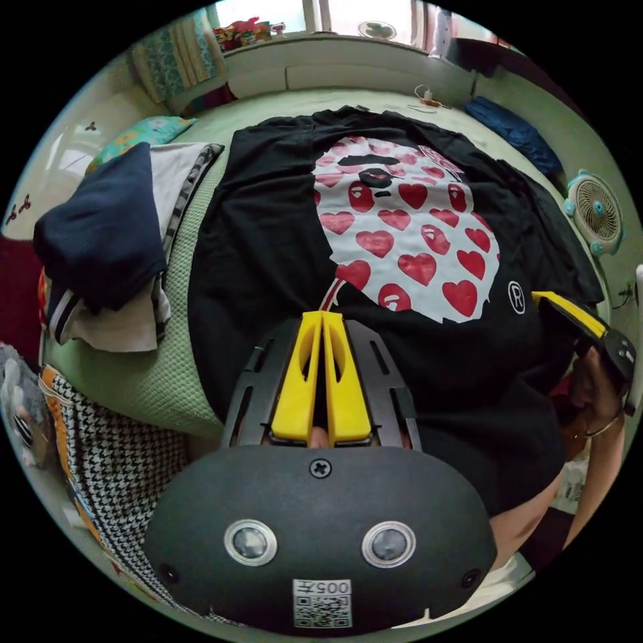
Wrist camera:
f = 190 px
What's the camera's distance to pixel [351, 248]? I'd estimate 8 inches.
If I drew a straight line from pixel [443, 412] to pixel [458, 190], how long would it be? Close to 12 inches.
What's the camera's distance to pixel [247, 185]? The camera is 9 inches from pixel [247, 185].
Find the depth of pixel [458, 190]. Around 8 inches.
